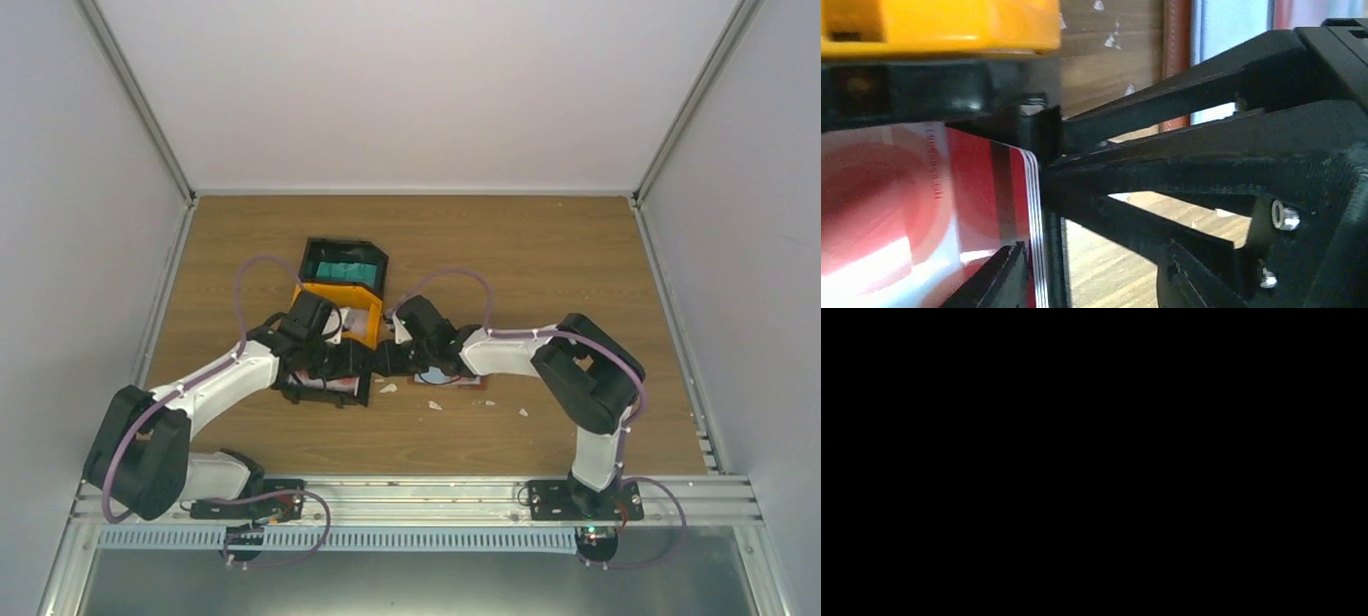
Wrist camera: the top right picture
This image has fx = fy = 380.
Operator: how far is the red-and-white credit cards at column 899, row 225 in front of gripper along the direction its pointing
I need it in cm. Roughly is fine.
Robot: 2 cm
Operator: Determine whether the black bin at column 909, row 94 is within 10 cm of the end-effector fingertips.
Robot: yes
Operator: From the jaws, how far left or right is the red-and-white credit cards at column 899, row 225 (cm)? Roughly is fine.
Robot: left: 6 cm
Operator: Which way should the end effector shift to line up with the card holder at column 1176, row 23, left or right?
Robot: right
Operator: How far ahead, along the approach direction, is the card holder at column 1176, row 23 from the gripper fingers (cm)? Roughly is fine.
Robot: 11 cm
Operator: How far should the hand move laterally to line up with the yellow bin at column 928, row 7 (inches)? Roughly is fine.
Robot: left: 1 in
